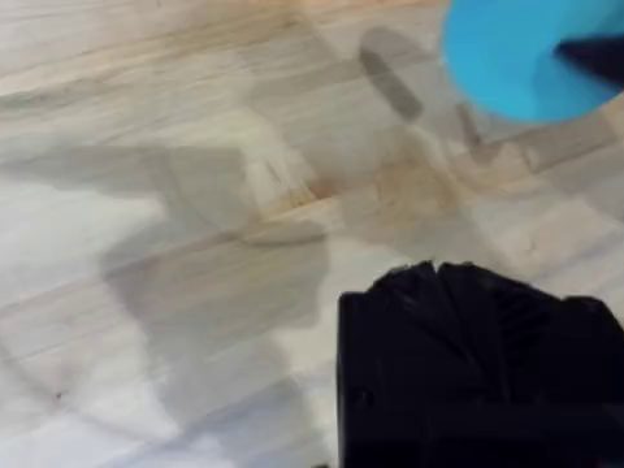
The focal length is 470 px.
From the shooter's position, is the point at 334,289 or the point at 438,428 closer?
the point at 438,428

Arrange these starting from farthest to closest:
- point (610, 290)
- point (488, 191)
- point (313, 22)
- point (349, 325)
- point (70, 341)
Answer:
1. point (610, 290)
2. point (488, 191)
3. point (313, 22)
4. point (70, 341)
5. point (349, 325)

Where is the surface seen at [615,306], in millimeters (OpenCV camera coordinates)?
(349, 83, 532)

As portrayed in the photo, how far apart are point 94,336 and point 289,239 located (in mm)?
166

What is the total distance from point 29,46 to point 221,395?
11.60 inches

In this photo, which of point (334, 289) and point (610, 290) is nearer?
point (334, 289)

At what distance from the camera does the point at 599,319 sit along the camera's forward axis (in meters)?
0.153

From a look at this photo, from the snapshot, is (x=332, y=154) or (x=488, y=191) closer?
(x=332, y=154)

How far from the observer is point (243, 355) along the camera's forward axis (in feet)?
1.295

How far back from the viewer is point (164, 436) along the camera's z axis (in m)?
0.378

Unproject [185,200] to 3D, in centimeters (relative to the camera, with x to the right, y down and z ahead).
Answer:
(-9.9, -2.6, 37.3)

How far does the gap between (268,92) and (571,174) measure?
0.336 meters

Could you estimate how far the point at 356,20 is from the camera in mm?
411

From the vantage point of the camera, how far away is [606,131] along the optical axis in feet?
1.683

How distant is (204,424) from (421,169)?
29.2cm

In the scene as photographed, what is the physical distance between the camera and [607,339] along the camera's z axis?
5.67 inches

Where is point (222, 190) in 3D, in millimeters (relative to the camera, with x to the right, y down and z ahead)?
(-71, -35, 383)

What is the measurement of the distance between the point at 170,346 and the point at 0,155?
181 millimetres

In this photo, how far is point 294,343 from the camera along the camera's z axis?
16.09 inches

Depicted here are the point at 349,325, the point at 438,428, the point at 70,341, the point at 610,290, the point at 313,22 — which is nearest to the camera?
the point at 438,428

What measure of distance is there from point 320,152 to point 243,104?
0.075 m

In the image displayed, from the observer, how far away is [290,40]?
0.393 meters

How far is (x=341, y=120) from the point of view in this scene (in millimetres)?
412
